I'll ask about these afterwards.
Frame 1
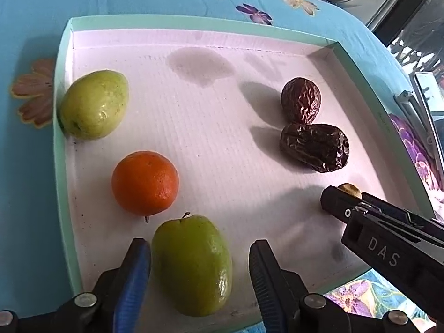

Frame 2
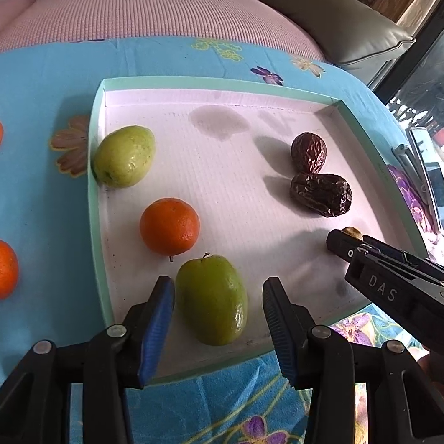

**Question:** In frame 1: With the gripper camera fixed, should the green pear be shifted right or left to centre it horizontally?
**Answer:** Right.

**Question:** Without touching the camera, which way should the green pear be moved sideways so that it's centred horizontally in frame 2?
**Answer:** Right.

